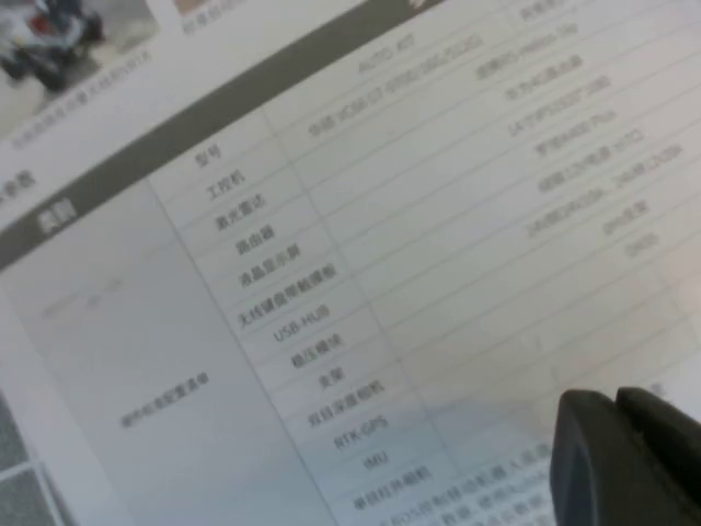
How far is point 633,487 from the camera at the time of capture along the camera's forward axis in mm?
80

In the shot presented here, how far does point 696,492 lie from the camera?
84 mm

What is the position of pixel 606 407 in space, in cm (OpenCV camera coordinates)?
(3.9, 2.1, 10.1)

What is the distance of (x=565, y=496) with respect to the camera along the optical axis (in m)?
0.10

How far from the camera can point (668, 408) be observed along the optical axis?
0.10m

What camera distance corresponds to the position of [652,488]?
7.9 cm

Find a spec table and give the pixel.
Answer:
(330, 242)

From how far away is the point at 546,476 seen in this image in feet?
0.49

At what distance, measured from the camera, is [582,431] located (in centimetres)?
9.6

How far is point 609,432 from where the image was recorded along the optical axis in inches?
3.66

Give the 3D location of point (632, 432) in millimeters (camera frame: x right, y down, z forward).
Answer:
(40, 23, 93)
